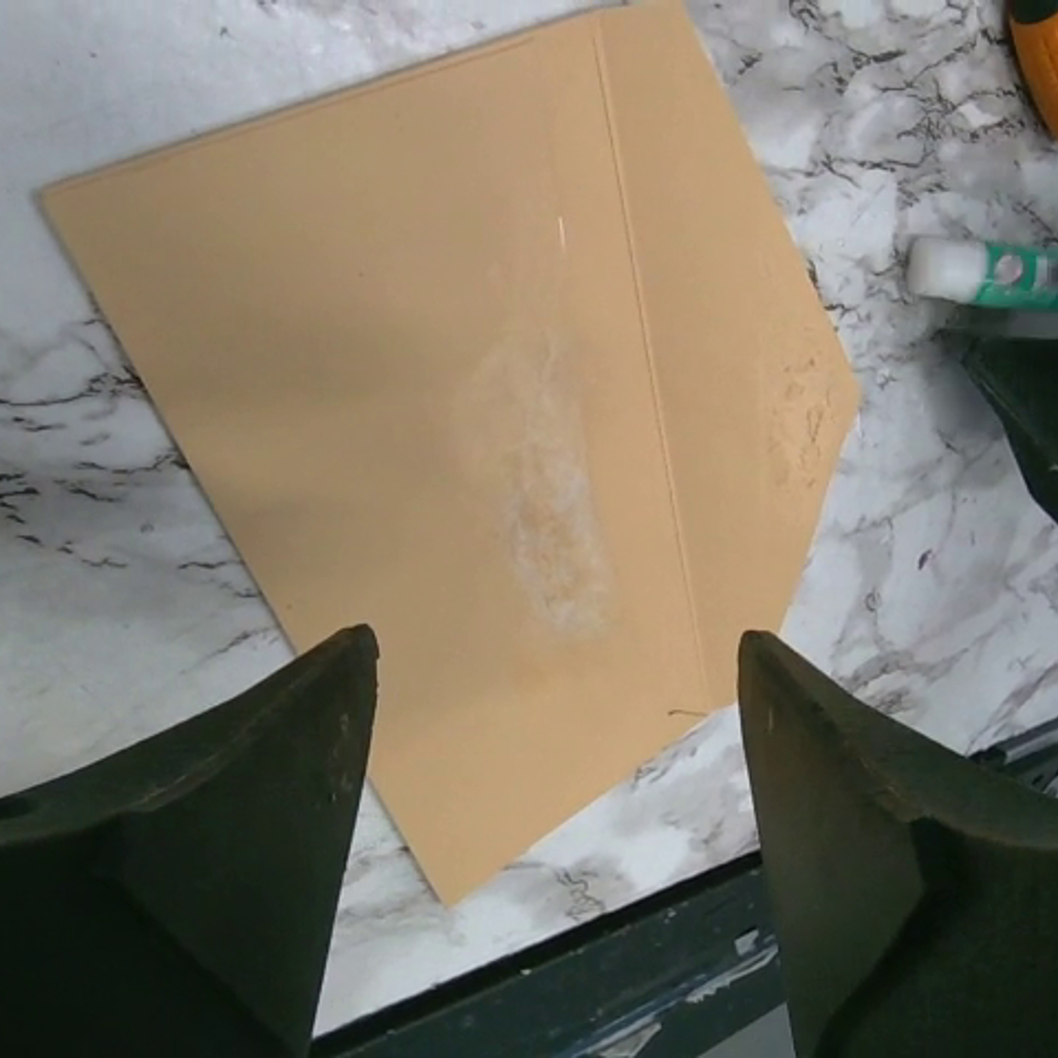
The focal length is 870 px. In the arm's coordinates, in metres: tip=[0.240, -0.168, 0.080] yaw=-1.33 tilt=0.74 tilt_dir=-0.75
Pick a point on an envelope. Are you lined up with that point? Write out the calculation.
Envelope: pixel (479, 441)
Going straight down, the gripper lands at: (386, 511)
Gap right in the picture ≈ 0.024 m
Gap up in the picture ≈ 0.011 m
Picture right, in the arm's axes = (cos(yaw), sin(yaw)) = (cos(-1.33), sin(-1.33)) = (0.238, -0.971)
Picture up, in the arm's axes = (-sin(yaw), cos(yaw)) = (0.971, 0.238)
Move = gap right × picture right + gap up × picture up = 0.024 × (0.238, -0.971) + 0.011 × (0.971, 0.238) = (0.016, -0.021) m
Target = tip + move = (0.240, -0.168) + (0.016, -0.021) = (0.256, -0.189) m
Length of the move = √(0.016² + (-0.021)²) = 0.026 m
Lined up (within 0.02 m)? 0.026 ≥ 0.02, so no
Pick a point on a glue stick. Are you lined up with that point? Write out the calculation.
Glue stick: pixel (1008, 270)
Going straight down, the gripper lands at: (386, 511)
Gap right in the picture ≈ 0.209 m
Gap up in the picture ≈ 0.032 m
Picture right, in the arm's axes = (cos(yaw), sin(yaw)) = (cos(-1.33), sin(-1.33)) = (0.238, -0.971)
Picture up, in the arm's axes = (-sin(yaw), cos(yaw)) = (0.971, 0.238)
Move = gap right × picture right + gap up × picture up = 0.209 × (0.238, -0.971) + 0.032 × (0.971, 0.238) = (0.081, -0.195) m
Target = tip + move = (0.240, -0.168) + (0.081, -0.195) = (0.321, -0.363) m
Length of the move = √(0.081² + (-0.195)²) = 0.211 m
Lined up (within 0.02 m)? 0.211 ≥ 0.02, so no
